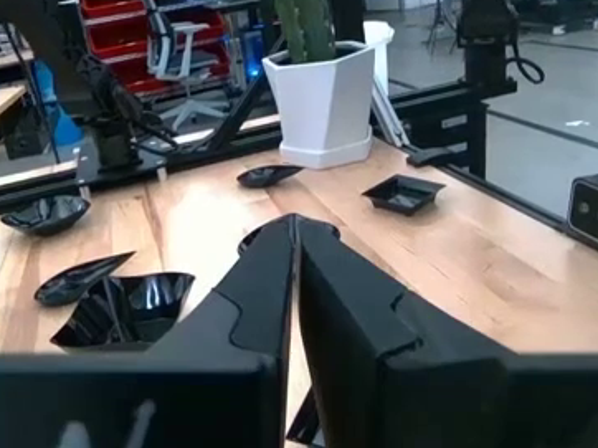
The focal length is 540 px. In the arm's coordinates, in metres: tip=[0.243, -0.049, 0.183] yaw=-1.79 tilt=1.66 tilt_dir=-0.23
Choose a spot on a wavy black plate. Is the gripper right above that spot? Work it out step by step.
Wavy black plate: pixel (128, 311)
Going straight down, the gripper lands: below the picture
Offset right in the picture ≈ -0.122 m
Offset up in the picture ≈ 0.246 m
Picture right, in the arm's axes = (cos(yaw), sin(yaw)) = (cos(-1.79), sin(-1.79)) = (-0.217, -0.976)
Picture up, in the arm's axes = (-sin(yaw), cos(yaw)) = (0.976, -0.217)
Move = offset right × picture right + offset up × picture up = -0.122 × (-0.217, -0.976) + 0.246 × (0.976, -0.217) = (0.267, 0.066) m
New position = tip + move = (0.243, -0.049) + (0.267, 0.066) = (0.510, 0.017) m
Distance to move = √(0.267² + 0.066²) = 0.275 m
Lined up (within 0.02 m)? 0.275 ≥ 0.02, so no
